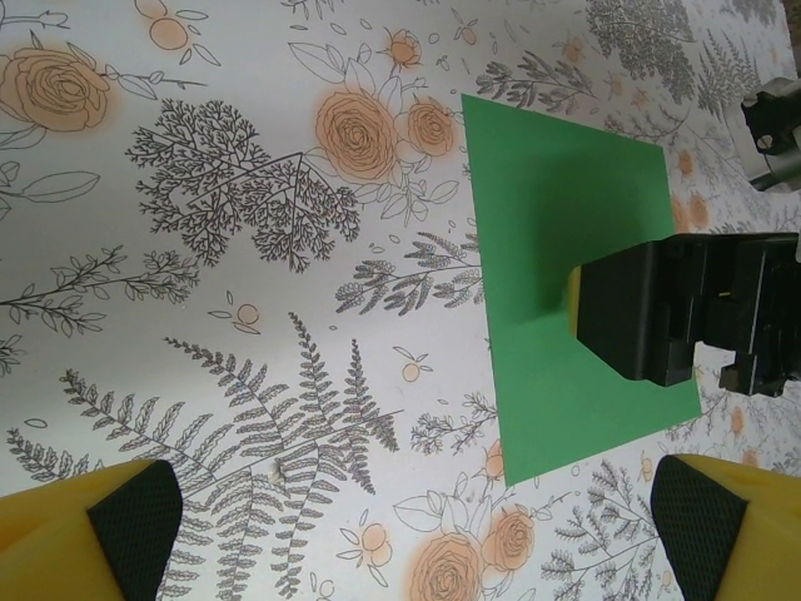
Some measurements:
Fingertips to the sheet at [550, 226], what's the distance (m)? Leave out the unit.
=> 0.21
